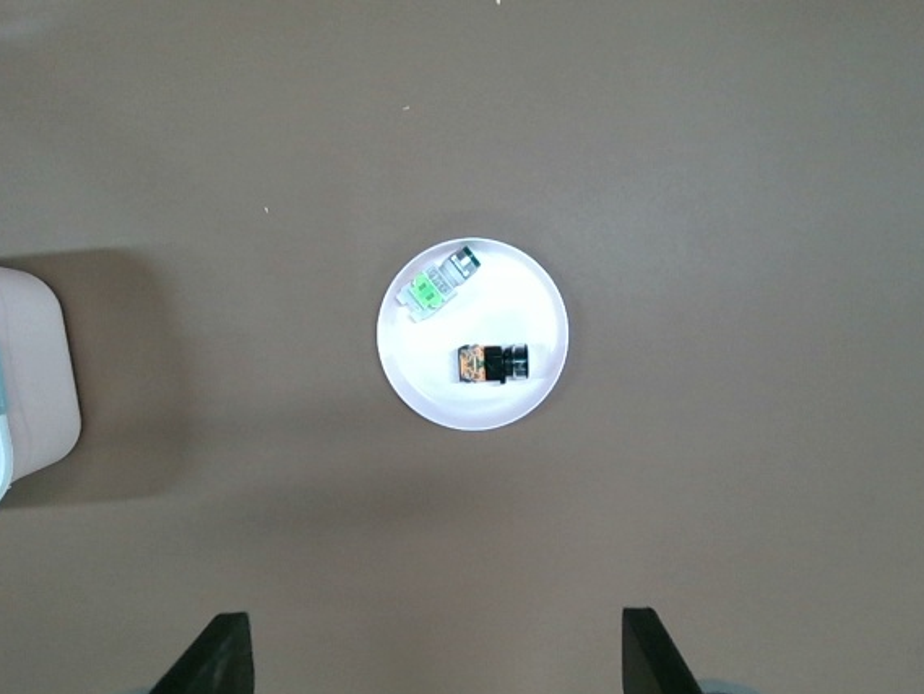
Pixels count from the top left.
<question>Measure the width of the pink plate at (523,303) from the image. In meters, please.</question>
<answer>approximately 0.186 m</answer>
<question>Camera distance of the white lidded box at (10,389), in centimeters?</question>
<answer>approximately 52.4 cm</answer>
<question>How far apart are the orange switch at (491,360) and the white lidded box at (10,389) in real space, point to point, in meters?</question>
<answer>approximately 0.418 m</answer>
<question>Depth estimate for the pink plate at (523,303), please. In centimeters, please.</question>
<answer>approximately 61.6 cm</answer>
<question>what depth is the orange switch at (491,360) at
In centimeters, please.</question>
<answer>approximately 61.6 cm</answer>
